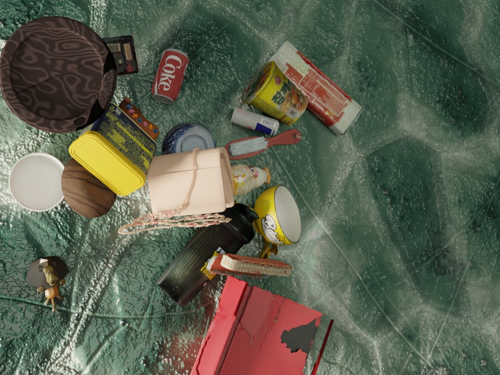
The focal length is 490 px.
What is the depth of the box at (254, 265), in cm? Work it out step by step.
Edge pixels: (208, 261), (290, 272)
Real size: about 15.3 cm
Size in pixels = sqrt((290 - 208)^2 + (272 - 261)^2) = 83 px
Depth = focal length * real size / size in pixels = 490 * 15.3 / 83 = 90.3 cm
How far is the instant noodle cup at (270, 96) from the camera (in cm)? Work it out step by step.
Edge pixels: (253, 76), (297, 120)
Real size: about 12.4 cm
Size in pixels = sqrt((297 - 253)^2 + (120 - 76)^2) = 62 px
Depth = focal length * real size / size in pixels = 490 * 12.4 / 62 = 98.0 cm
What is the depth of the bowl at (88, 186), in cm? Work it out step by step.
Edge pixels: (63, 170), (110, 209)
Real size: about 11.0 cm
Size in pixels = sqrt((110 - 63)^2 + (209 - 170)^2) = 61 px
Depth = focal length * real size / size in pixels = 490 * 11.0 / 61 = 88.4 cm
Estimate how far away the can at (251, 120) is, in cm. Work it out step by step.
Edge pixels: (232, 114), (278, 129)
Real size: about 9.7 cm
Size in pixels = sqrt((278 - 232)^2 + (129 - 114)^2) = 48 px
Depth = focal length * real size / size in pixels = 490 * 9.7 / 48 = 99.0 cm
